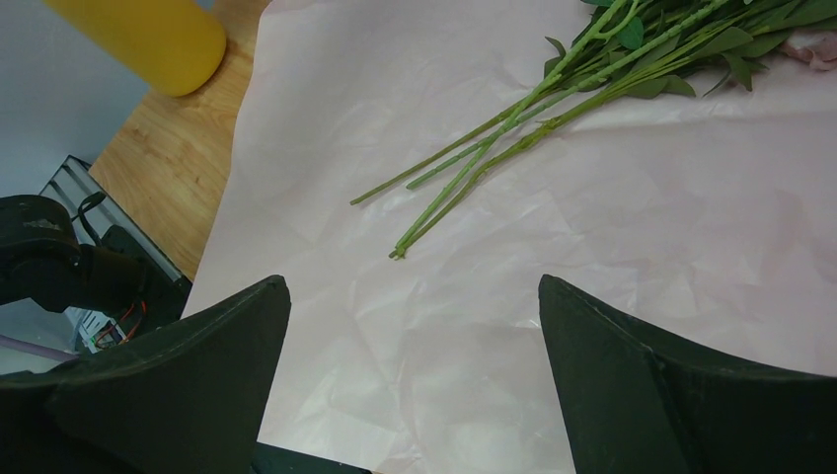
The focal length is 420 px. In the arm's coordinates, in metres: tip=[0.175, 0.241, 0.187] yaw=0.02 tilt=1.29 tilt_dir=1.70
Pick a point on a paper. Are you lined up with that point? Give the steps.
Paper: pixel (666, 206)
Spot straight below the gripper: (501, 348)
Error right in the picture ~ 0.122 m
Error up in the picture ~ 0.087 m
Picture right, in the arm's axes = (cos(yaw), sin(yaw)) = (cos(0.02), sin(0.02)) = (1.000, 0.020)
Picture up, in the arm's axes = (-sin(yaw), cos(yaw)) = (-0.020, 1.000)
Move = error right * picture right + error up * picture up = 0.122 * (1.000, 0.020) + 0.087 * (-0.020, 1.000) = (0.120, 0.089) m
Target = tip + move = (0.175, 0.241) + (0.120, 0.089) = (0.295, 0.330) m
Length of the move = sqrt(0.120**2 + 0.089**2) = 0.149 m
Lined up (within 0.02 m)? 0.149 >= 0.02, so no
